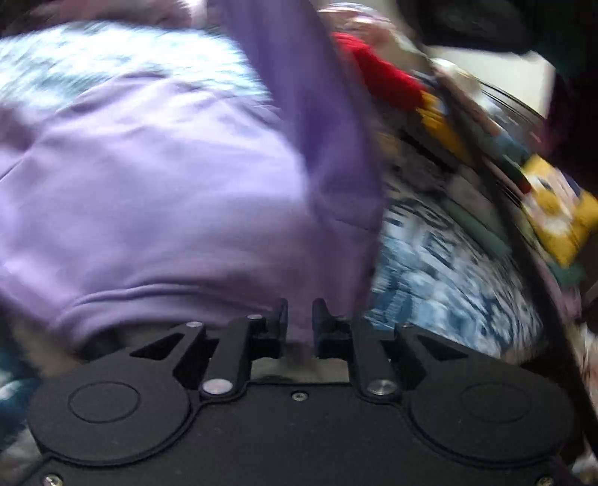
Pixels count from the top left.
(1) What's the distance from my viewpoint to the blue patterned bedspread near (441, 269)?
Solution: 36.3 centimetres
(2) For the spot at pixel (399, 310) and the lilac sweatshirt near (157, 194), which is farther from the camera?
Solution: The spot at pixel (399, 310)
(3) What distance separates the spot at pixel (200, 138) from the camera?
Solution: 28.3 centimetres
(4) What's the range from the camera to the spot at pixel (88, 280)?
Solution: 12.3 centimetres
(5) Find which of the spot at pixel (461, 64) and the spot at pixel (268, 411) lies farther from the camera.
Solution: The spot at pixel (461, 64)
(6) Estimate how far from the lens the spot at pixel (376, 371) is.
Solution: 6.5 centimetres
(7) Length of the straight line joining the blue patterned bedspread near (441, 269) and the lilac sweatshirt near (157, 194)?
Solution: 36.4 centimetres
